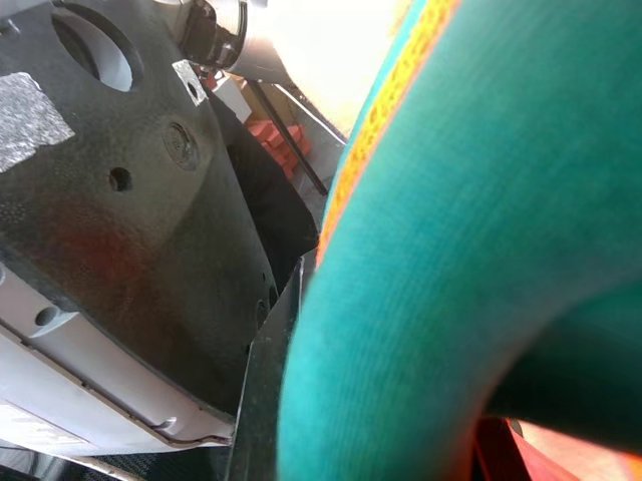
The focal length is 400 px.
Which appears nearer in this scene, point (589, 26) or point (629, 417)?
point (589, 26)

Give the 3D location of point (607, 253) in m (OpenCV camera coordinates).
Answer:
(0.038, 0.002, 0.051)

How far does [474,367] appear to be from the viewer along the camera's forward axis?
0.200ft

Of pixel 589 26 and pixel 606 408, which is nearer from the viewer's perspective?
pixel 589 26

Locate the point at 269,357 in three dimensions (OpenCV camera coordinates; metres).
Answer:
(-0.008, 0.022, 0.073)

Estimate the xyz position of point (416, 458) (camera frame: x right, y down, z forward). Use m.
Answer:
(0.015, 0.033, 0.059)

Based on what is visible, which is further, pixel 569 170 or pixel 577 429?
pixel 577 429

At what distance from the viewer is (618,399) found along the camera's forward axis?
0.06 meters

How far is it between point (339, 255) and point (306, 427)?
0.03 meters

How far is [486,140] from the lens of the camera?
0.05m

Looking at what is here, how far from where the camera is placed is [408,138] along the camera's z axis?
0.05 m

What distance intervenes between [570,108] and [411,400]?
0.04m

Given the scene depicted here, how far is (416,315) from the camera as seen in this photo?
54mm

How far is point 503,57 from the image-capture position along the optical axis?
0.04 metres

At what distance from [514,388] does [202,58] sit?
0.28 metres

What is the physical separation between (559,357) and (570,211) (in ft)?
0.09

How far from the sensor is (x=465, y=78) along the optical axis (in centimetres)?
4.8

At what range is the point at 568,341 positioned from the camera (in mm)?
60

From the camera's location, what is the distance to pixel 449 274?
53 mm
